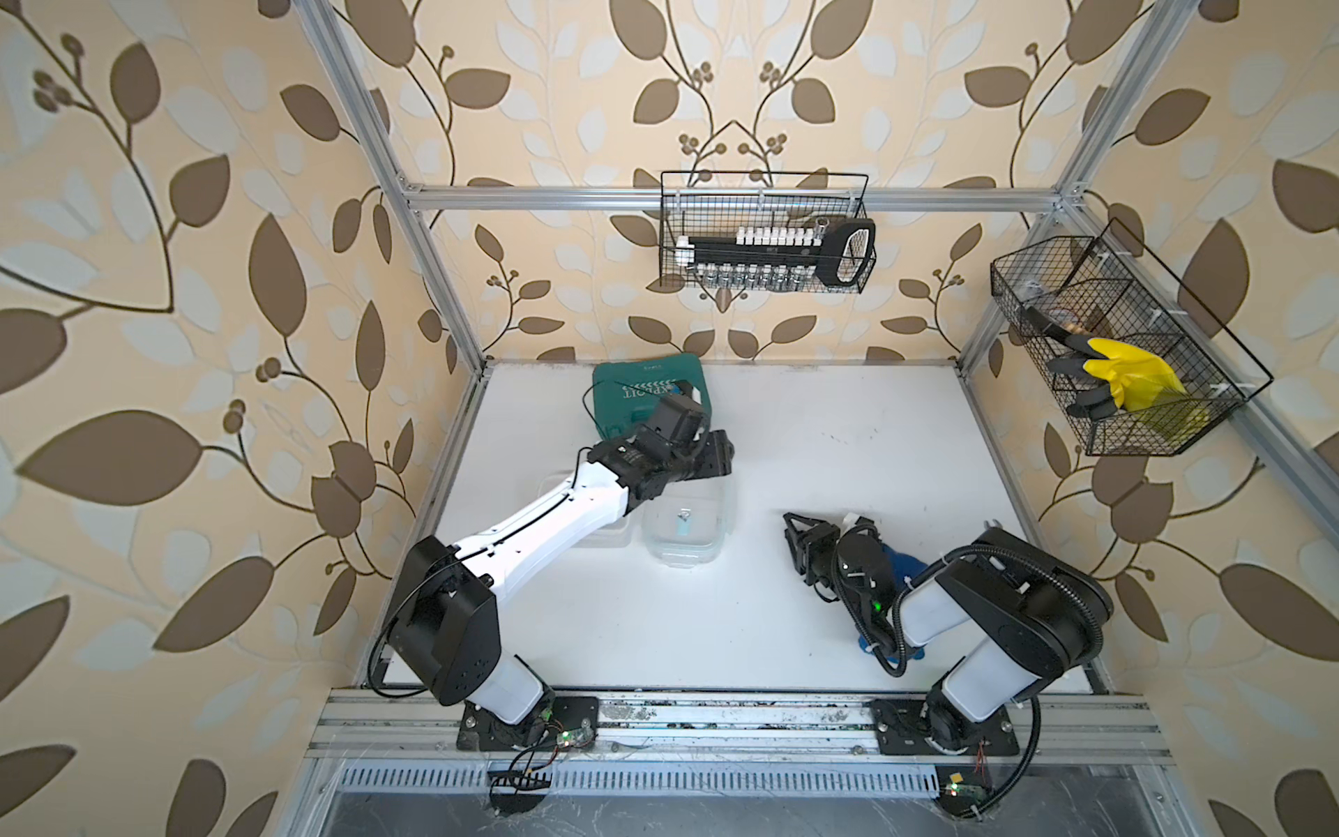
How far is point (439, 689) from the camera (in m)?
0.433
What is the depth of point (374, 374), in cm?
90.6
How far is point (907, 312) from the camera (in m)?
1.147
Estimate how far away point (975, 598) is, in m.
0.484
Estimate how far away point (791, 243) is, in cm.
84.1
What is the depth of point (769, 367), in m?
1.228
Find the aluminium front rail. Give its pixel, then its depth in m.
(372, 727), 0.764 m
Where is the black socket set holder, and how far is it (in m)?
(759, 259), 0.866 m
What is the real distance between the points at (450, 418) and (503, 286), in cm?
33.0
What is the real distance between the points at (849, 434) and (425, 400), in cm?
89.0
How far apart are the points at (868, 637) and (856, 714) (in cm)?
15.5
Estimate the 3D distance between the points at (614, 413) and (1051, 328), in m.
0.773
